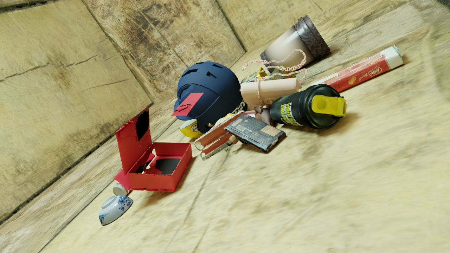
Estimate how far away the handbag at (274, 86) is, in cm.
91.4
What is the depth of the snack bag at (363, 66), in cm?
82.2
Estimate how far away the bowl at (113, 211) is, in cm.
97.9
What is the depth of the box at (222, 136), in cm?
96.1
